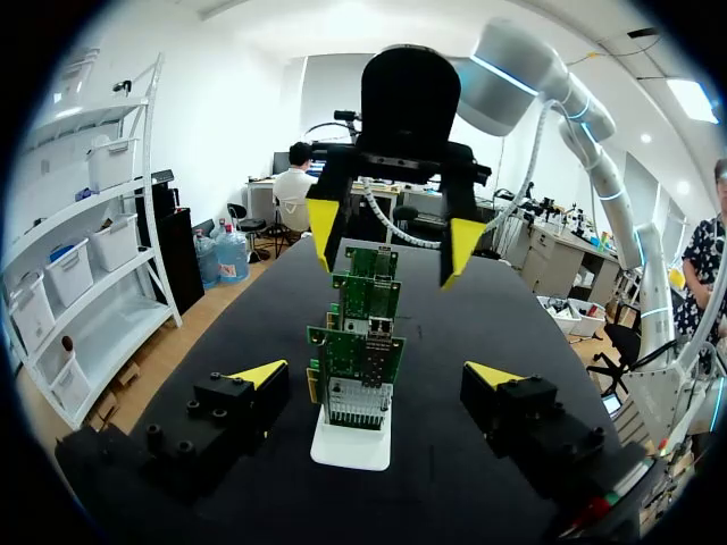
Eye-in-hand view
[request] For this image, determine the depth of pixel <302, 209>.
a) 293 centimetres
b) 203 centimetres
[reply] b) 203 centimetres
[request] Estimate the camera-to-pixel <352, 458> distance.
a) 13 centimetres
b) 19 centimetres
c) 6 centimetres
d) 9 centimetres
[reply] b) 19 centimetres
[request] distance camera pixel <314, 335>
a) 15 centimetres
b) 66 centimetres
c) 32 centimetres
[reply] a) 15 centimetres
